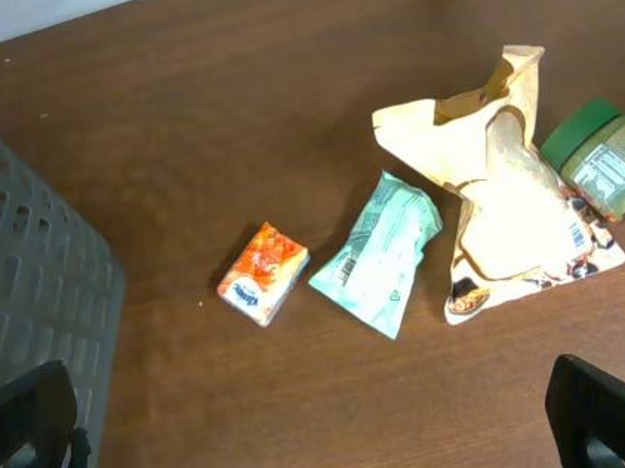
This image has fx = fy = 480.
Is the jar at column 606, row 156 closer to the image's right edge than to its left edge?
Answer: Yes
Relative to the gripper in the camera image, which side does the jar at column 606, row 156 leave unoccupied, left or right?
Answer: Left
Counting pixel columns from the left edge, does the green lid at column 597, row 113 come after the middle column?
Answer: Yes
